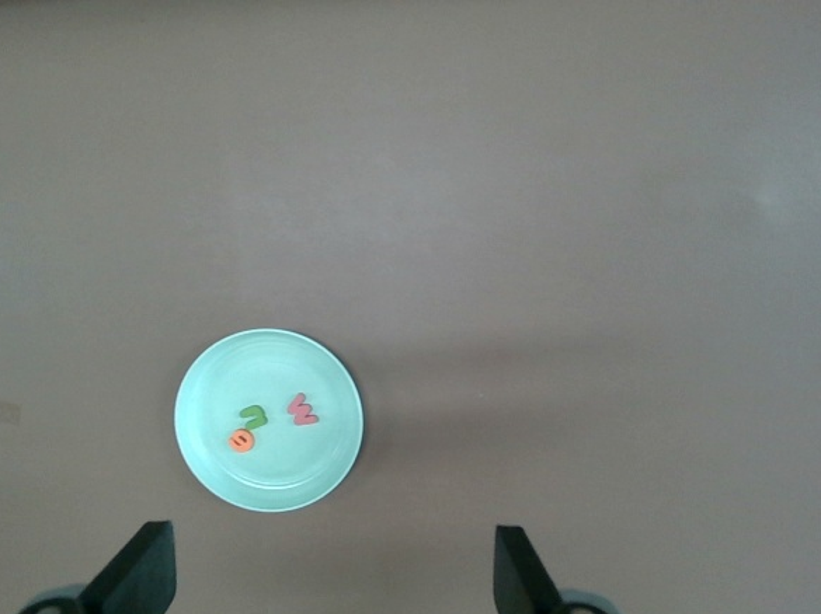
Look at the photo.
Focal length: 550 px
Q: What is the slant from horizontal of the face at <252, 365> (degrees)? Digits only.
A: 3
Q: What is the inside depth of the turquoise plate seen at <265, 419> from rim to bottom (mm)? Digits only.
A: 19
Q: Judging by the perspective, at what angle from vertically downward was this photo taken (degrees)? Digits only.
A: 4
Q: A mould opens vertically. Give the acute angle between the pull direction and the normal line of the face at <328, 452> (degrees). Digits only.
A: 22
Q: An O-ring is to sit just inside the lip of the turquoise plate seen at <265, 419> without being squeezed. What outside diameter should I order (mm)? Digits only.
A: 186
